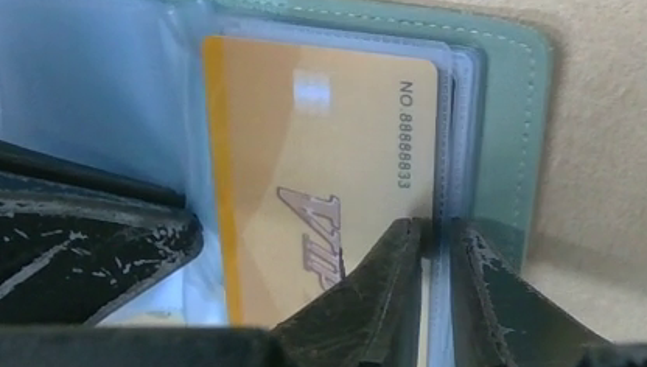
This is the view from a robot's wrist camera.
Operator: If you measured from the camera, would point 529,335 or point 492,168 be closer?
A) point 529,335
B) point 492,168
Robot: A) point 529,335
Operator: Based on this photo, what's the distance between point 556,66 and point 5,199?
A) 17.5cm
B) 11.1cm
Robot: B) 11.1cm
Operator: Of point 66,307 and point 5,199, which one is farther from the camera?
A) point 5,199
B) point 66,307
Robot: B) point 66,307
